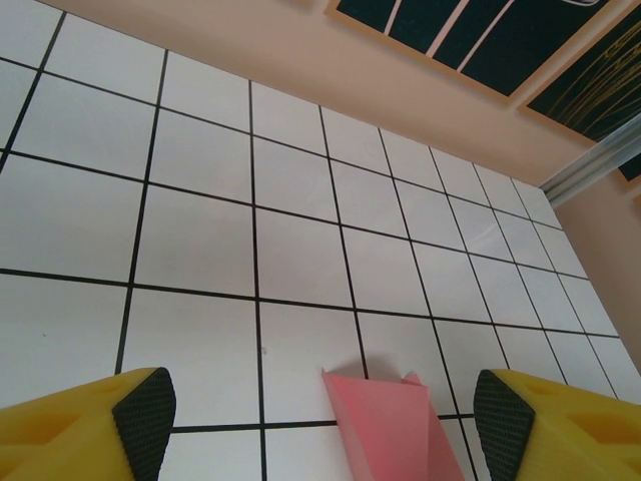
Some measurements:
> camera to the red paper seen at 386,431 distance pls
In centimeters, please. No need to be exact.
32
> how far away is the spot at 33,72 from the camera in this shot
In centimeters, please. No need to be exact.
35
> Are the camera and the spot at 256,251 separated by more than 20 cm? Write 1 for yes and 0 for no.
1
> Which object lies further away from the lens, the spot at 388,208 or the spot at 70,321?
spot at 388,208
